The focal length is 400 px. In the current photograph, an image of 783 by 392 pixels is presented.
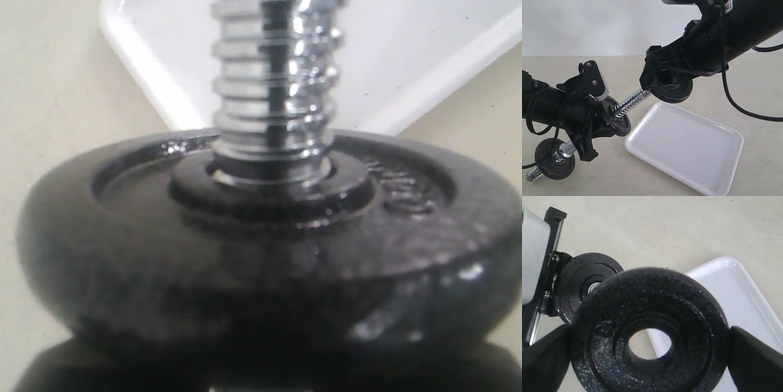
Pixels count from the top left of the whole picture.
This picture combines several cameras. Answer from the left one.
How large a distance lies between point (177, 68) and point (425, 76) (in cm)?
16.5

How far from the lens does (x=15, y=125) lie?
289mm

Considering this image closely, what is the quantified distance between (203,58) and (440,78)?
0.156m

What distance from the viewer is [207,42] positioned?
28.5 centimetres

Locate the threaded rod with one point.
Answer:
(273, 81)

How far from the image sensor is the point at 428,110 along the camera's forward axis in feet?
0.813

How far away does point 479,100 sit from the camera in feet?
0.803

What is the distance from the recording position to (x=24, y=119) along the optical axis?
29.0cm

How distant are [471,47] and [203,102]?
175 millimetres

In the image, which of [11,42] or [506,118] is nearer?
[506,118]

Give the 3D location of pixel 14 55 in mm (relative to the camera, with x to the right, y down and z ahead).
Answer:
(-184, -92, 306)

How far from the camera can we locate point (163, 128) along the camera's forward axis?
10.65 inches

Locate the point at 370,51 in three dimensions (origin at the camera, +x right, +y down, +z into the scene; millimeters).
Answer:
(73, -83, 264)

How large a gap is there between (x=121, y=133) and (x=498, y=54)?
0.247m

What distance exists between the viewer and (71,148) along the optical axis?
27.8cm

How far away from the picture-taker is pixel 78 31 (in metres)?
0.302
